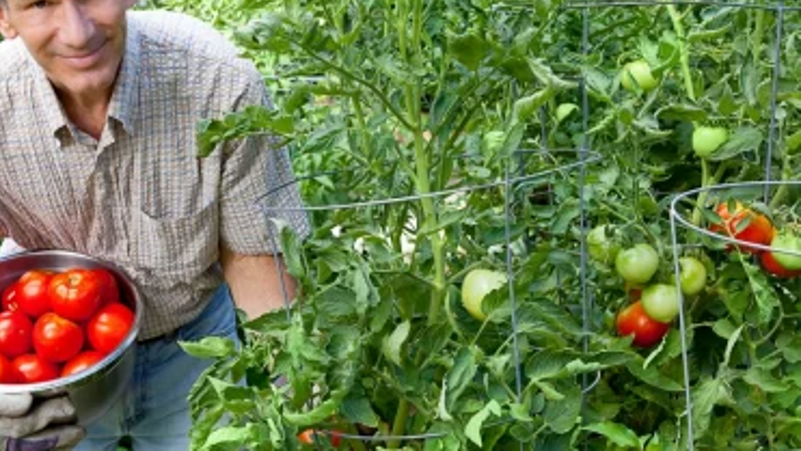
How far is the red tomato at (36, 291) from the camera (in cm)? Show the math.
Edges: (34, 270), (34, 318)
Physical span ≈ 6.3 cm
Apparent span = 318 − 270 = 48 px
Focal length ≈ 1230 px
Distance from the camera = focal length × physical span ÷ apparent span = 1230 × 6.3 ÷ 48 = 161.4 cm
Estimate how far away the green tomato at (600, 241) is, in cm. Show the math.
Edges: (602, 224), (602, 263)
Physical span ≈ 3.6 cm
Apparent span = 263 − 224 = 39 px
Distance from the camera = focal length × physical span ÷ apparent span = 1230 × 3.6 ÷ 39 = 113.5 cm
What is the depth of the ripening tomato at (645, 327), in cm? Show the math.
Edges: (620, 310), (659, 342)
Physical span ≈ 4.6 cm
Apparent span = √((659 − 620)² + (342 − 310)²) = 50 px
Distance from the camera = focal length × physical span ÷ apparent span = 1230 × 4.6 ÷ 50 = 113.2 cm
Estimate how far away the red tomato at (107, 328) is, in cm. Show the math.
Edges: (128, 307), (91, 348)
Physical span ≈ 7.0 cm
Apparent span = √((128 − 91)² + (348 − 307)²) = 55 px
Distance from the camera = focal length × physical span ÷ apparent span = 1230 × 7.0 ÷ 55 = 156.5 cm
